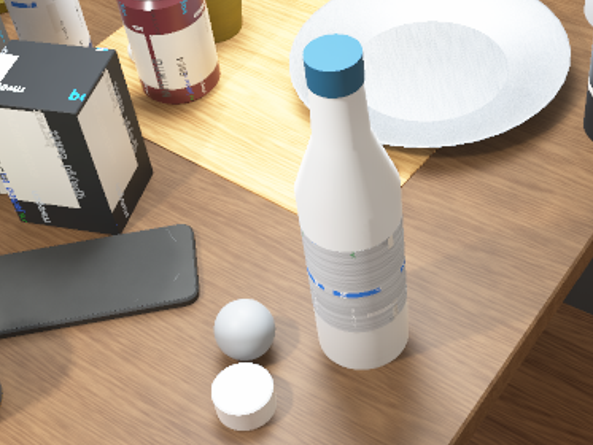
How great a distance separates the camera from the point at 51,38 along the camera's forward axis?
872mm

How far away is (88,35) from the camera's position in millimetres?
905

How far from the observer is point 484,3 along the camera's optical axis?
0.886 metres

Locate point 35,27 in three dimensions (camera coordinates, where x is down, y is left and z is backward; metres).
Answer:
(-0.160, 0.214, -0.863)

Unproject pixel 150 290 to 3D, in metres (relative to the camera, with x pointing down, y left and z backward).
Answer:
(0.047, 0.101, -0.717)

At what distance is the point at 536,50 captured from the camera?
83.7 cm

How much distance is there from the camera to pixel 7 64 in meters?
0.724

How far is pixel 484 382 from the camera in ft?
2.112

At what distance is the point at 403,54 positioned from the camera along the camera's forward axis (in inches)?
34.07

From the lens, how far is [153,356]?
688mm

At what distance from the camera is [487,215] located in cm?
74.0

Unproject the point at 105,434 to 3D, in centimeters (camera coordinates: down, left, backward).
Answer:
(13.3, 12.0, -65.1)
